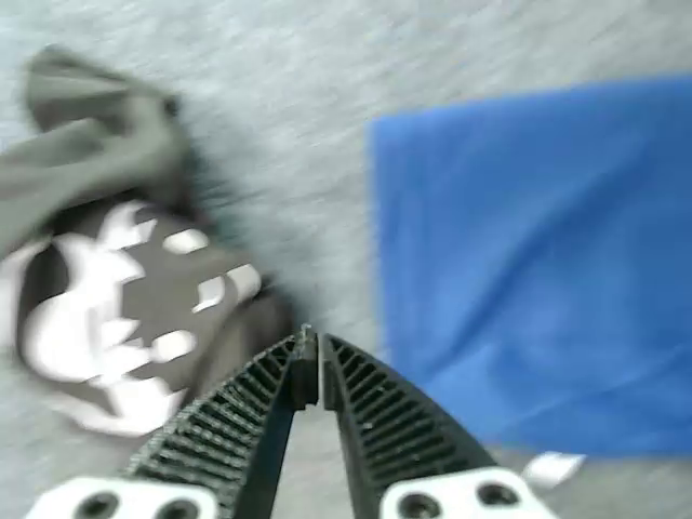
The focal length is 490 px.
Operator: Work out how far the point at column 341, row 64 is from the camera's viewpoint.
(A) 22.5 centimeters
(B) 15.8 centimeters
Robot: A
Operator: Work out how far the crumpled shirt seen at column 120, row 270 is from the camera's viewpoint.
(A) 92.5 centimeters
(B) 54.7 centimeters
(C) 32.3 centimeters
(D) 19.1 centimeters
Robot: D
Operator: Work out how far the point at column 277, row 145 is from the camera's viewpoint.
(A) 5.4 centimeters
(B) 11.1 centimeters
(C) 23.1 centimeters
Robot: C
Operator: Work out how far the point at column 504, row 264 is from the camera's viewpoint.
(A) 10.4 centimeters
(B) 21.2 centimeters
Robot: B
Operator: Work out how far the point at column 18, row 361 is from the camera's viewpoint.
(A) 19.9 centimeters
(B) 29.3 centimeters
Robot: A
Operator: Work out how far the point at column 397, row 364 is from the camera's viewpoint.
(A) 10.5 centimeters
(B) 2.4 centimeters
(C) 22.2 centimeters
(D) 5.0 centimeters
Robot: C
